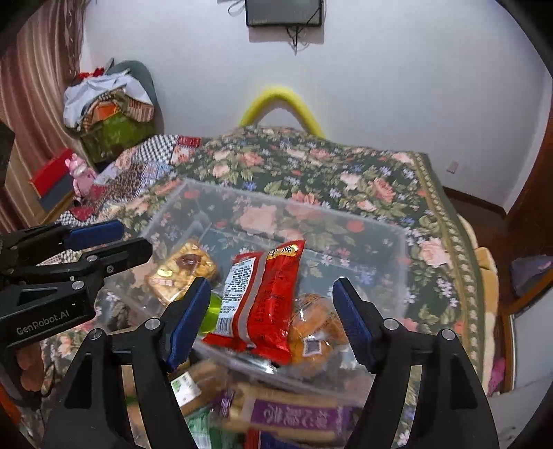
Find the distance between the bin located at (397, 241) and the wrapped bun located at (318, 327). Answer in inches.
4.9
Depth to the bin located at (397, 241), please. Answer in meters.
0.197
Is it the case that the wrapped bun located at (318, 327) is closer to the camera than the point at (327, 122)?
yes
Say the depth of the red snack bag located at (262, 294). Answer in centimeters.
16.7
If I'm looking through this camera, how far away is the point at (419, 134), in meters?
0.997
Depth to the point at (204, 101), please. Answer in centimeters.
116.3
